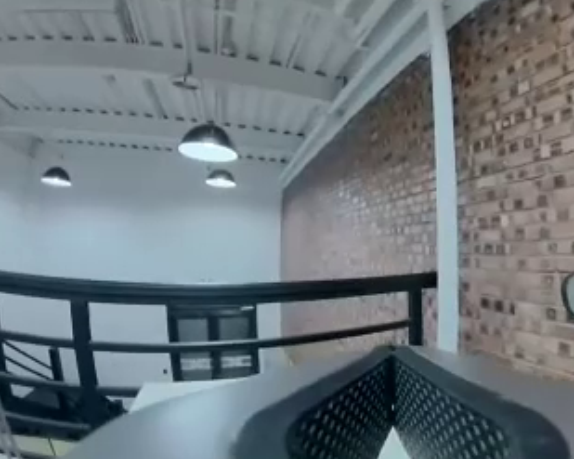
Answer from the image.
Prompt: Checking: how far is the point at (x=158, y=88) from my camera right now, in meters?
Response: Maybe 3.587 meters.

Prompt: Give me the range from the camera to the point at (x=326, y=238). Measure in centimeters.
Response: It's roughly 328.8 centimeters from the lens.

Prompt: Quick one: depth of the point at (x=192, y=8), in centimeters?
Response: That's 211.1 centimeters.

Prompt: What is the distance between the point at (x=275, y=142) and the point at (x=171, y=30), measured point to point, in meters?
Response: Approximately 2.727 meters.

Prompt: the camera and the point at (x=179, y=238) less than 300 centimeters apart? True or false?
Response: False

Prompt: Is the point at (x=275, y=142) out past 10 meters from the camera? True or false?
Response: False

